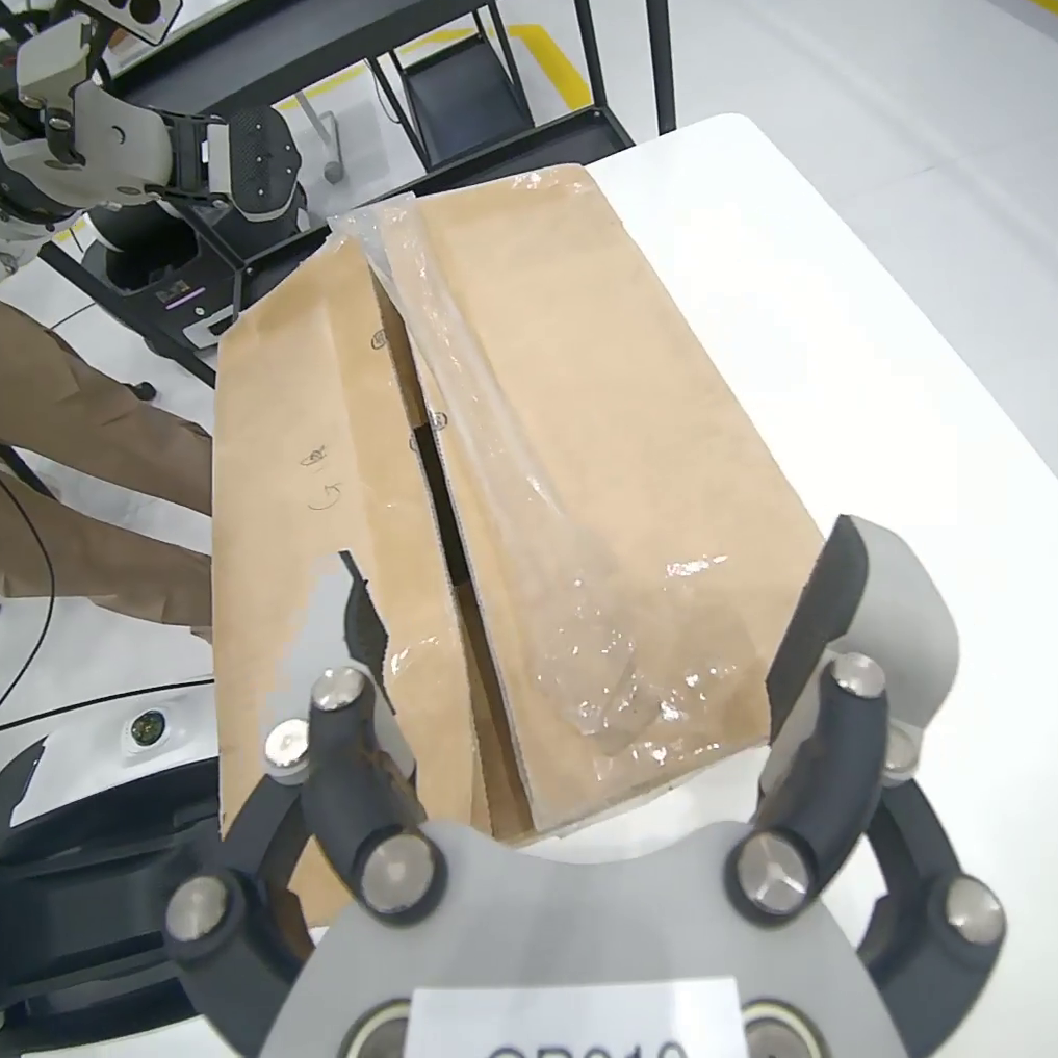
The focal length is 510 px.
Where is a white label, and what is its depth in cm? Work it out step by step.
Pixel: (691, 1017)
Opposite edges: (410, 1017), (742, 1017)
Size in the image = 742 - 410 = 332 px
Real size ≈ 3.4 cm
Depth = focal length * real size / size in the image = 510 * 3.4 / 332 = 5.2 cm
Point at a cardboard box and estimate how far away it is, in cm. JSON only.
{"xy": [700, 544], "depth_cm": 18.0}
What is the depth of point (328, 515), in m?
0.208
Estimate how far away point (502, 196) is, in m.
0.275
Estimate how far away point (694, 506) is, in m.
0.187
